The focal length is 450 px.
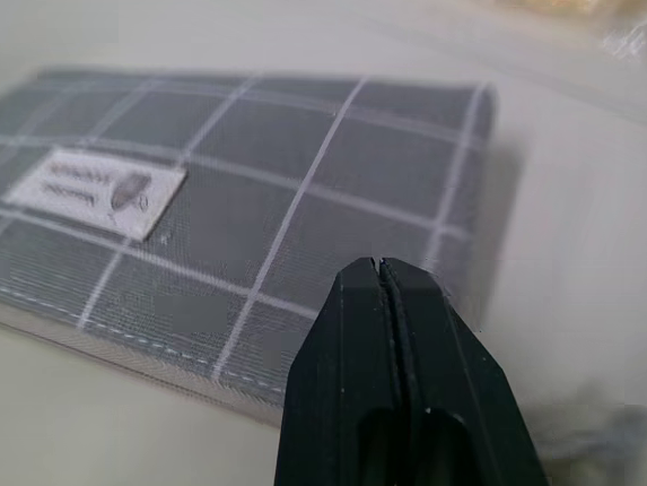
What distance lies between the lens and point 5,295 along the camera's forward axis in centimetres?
12.2

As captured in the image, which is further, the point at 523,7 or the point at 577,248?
the point at 523,7

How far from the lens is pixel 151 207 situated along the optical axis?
0.413 ft

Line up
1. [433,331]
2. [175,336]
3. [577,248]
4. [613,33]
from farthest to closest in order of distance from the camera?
[613,33], [577,248], [175,336], [433,331]

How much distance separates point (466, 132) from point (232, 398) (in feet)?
0.33

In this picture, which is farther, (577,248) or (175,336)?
(577,248)

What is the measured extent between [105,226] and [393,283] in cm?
8.6

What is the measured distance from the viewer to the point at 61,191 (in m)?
0.13

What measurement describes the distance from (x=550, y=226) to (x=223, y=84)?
0.13 metres

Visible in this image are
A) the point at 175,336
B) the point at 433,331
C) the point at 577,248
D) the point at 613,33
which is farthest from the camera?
the point at 613,33

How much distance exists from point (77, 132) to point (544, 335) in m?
0.17

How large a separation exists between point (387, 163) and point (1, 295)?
11.3 cm

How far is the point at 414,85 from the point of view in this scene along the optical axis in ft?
0.49

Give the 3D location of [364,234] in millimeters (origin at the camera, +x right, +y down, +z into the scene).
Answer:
(10, -2, 115)

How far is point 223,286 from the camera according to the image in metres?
0.11

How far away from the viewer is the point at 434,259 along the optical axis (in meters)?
0.12

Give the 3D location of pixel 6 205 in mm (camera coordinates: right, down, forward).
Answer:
(-98, -12, 137)

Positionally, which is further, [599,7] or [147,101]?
[599,7]

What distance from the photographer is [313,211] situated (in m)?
0.12

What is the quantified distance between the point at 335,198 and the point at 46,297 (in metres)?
0.08

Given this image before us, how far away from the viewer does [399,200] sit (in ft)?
0.40

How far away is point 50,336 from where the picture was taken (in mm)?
123

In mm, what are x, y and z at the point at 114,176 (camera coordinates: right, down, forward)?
(-63, -20, 134)
